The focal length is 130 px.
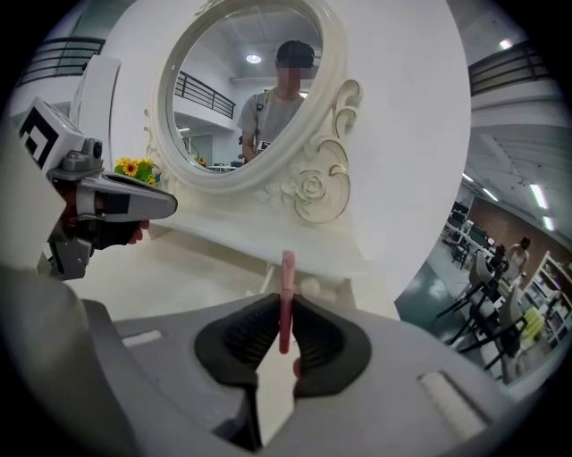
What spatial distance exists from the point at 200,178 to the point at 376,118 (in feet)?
1.32

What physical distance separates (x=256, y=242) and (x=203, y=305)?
0.15 m

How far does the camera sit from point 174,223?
0.799 feet

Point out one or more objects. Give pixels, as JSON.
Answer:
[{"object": "slim pink makeup stick", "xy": [286, 269]}]

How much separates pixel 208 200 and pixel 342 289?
1.216 ft

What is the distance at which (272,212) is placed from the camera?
1.002 feet

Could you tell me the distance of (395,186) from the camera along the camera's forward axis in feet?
0.77

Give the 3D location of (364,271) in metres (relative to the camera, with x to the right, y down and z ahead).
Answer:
(0.126, 0.070, 0.194)

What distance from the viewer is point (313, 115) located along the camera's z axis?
0.633 feet

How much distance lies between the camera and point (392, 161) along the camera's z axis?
0.21 metres

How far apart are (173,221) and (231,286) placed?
19.1cm

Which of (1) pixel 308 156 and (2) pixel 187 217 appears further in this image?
(2) pixel 187 217

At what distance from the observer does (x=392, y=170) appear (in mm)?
220

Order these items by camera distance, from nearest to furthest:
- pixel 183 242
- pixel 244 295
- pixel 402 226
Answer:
pixel 244 295 → pixel 402 226 → pixel 183 242

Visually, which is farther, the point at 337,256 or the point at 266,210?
the point at 266,210

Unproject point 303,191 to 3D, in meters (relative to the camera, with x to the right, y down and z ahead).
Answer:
(0.034, -0.071, 0.255)

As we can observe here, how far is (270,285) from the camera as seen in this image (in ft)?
0.62

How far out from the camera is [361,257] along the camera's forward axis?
0.23 m
